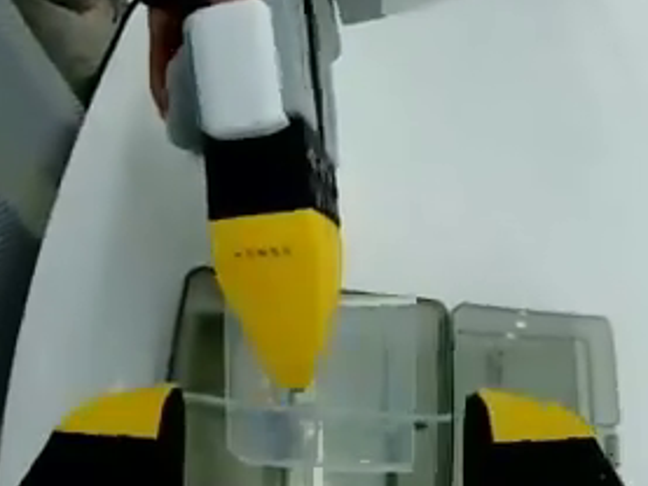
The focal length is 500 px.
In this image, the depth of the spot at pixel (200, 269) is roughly 19 centimeters.
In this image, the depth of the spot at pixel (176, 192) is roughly 25 centimeters.
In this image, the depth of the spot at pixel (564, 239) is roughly 31 centimeters.
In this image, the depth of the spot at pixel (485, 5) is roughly 39 centimeters.
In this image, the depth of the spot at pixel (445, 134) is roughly 32 centimeters.
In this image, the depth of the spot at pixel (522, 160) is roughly 33 centimeters.
